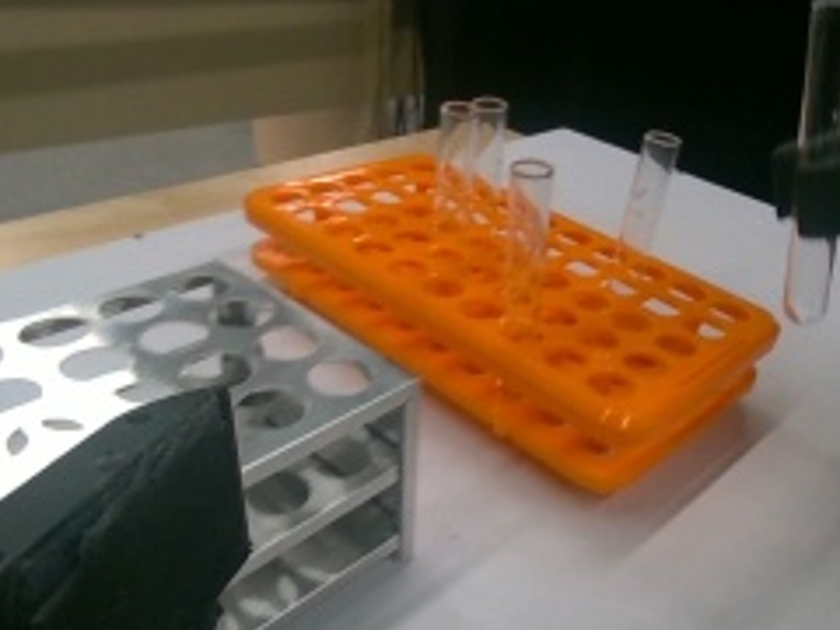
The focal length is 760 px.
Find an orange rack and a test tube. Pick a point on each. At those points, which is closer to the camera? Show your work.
Orange rack: at (593, 390), depth ≈ 27.4 cm
Test tube: at (838, 12), depth ≈ 20.6 cm
Comparison: 20.6 < 27.4
Closer to the camera: test tube
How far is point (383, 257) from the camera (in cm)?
33.9
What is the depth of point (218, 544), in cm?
8.1
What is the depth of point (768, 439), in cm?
34.7
